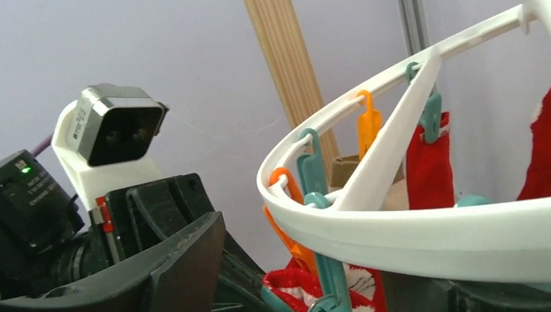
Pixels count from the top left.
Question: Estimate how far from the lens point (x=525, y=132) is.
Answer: 530 millimeters

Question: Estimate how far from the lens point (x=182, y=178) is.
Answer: 240 millimeters

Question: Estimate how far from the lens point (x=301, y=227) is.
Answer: 129 millimeters

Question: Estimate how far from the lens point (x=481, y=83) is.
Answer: 585 millimeters

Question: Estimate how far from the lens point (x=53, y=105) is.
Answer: 612 millimeters

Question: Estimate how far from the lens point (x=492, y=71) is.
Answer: 550 millimeters

